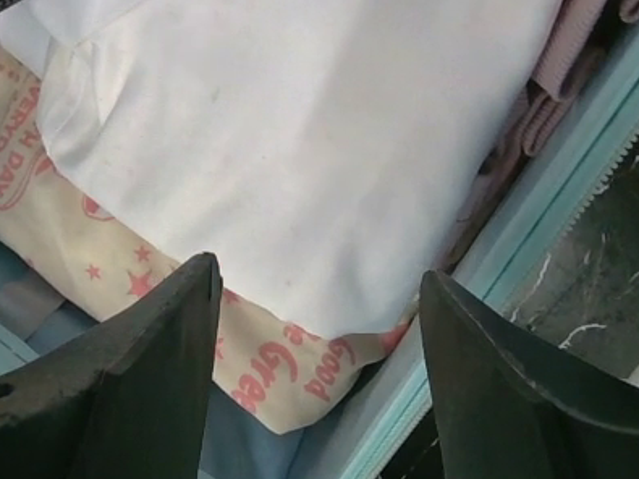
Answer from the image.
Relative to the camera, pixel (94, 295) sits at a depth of 27 cm.
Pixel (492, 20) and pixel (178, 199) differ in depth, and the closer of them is pixel (492, 20).
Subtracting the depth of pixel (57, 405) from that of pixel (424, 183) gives 11 cm.
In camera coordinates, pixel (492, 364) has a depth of 9 cm.
